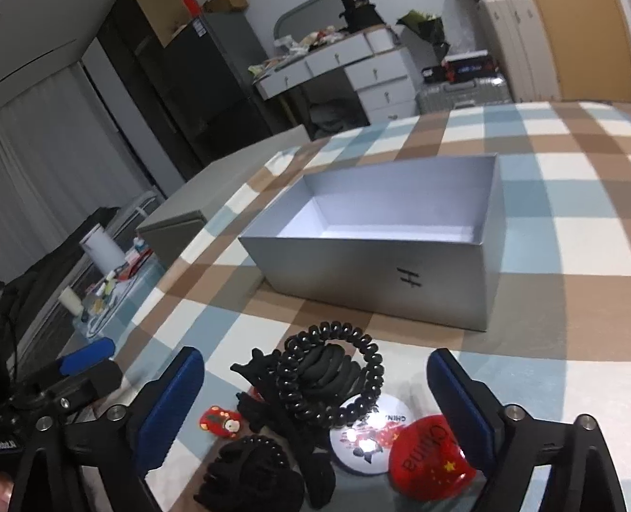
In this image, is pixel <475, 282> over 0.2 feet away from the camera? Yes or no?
Yes.
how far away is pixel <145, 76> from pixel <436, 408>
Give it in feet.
Approx. 9.9 feet.
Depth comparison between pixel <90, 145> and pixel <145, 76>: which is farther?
Pixel <90, 145>.
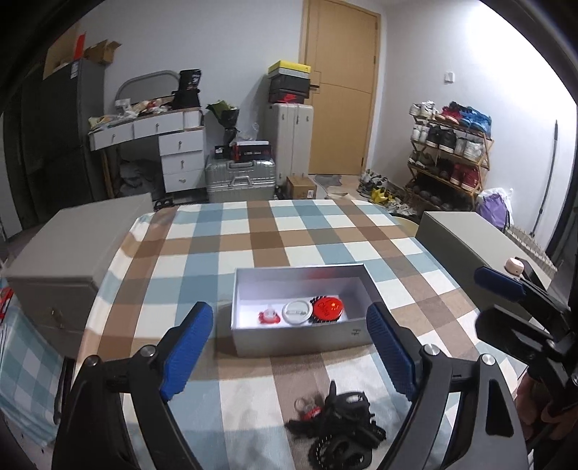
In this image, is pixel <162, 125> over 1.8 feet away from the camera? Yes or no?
Yes.
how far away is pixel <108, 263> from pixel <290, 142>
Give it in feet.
Approx. 5.1 feet.
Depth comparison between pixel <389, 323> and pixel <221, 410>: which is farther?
Pixel <221, 410>.
